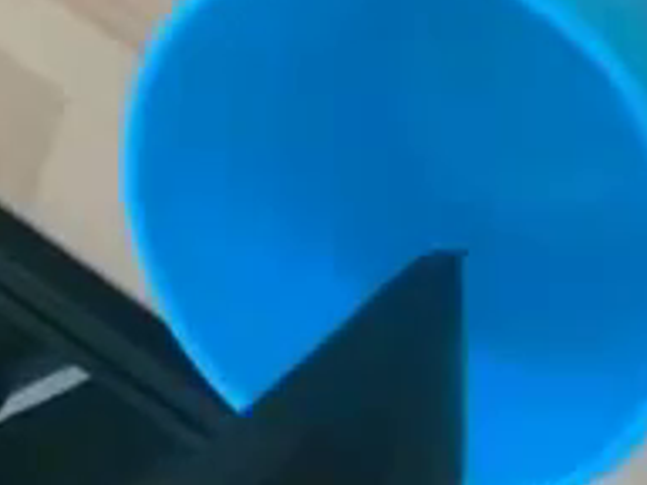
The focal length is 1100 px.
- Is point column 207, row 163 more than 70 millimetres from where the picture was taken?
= Yes.
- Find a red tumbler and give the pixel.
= Red tumbler not found.
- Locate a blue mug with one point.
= column 446, row 197
